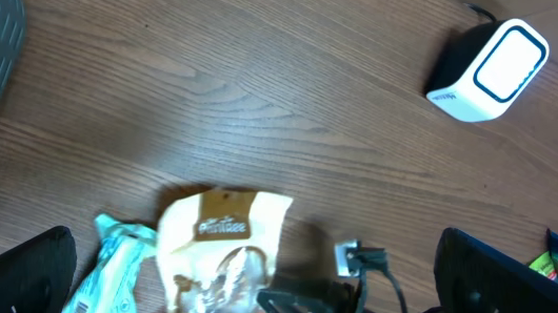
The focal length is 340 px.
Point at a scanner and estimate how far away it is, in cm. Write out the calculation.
Pixel: (491, 66)
Endpoints: (454, 42), (518, 95)
Size in pixels = √((518 - 454)² + (95 - 42)²) = 83 px
Actual size ≈ 10.7 cm
Distance = focal length × actual size / size in pixels = 340 × 10.7 / 83 = 43.8 cm
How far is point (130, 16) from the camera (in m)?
0.374
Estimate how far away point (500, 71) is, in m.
0.432
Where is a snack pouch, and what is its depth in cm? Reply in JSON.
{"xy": [222, 230], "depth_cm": 39.0}
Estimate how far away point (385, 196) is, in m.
0.482
